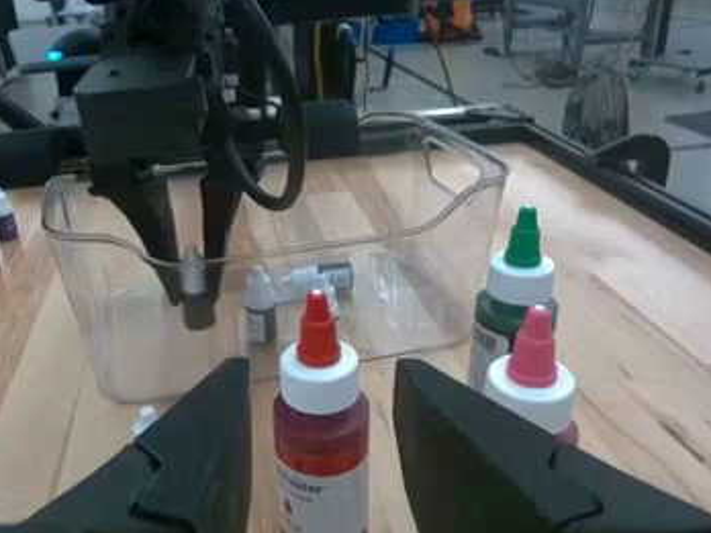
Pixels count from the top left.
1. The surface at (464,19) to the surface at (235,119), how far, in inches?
144.7
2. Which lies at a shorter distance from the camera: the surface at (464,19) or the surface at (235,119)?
surface at (235,119)
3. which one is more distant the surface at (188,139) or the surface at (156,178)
surface at (156,178)
